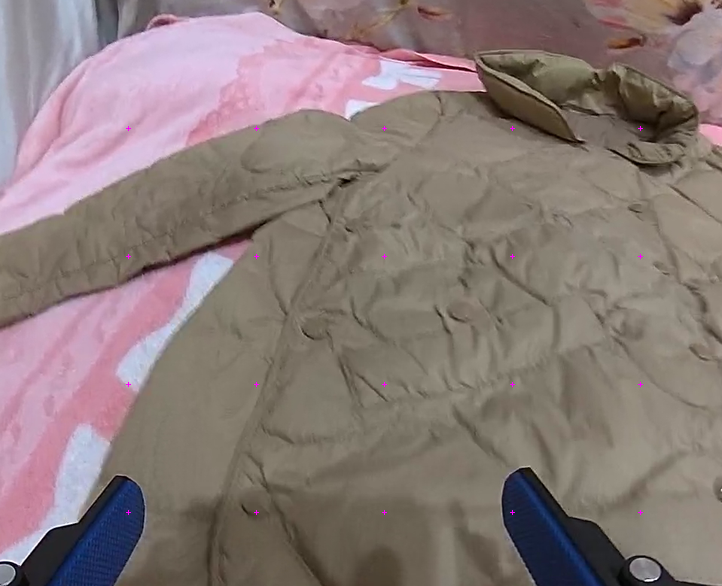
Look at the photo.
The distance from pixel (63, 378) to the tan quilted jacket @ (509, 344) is 25.4 cm.
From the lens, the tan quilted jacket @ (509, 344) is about 22.1 cm away.
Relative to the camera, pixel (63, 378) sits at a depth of 23.4 cm.
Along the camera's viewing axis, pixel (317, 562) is 14.3 cm out.
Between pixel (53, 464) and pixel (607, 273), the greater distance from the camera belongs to pixel (607, 273).
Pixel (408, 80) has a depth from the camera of 54.6 cm.
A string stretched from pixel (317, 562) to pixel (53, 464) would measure 15.6 cm.
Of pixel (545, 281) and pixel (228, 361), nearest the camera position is pixel (228, 361).
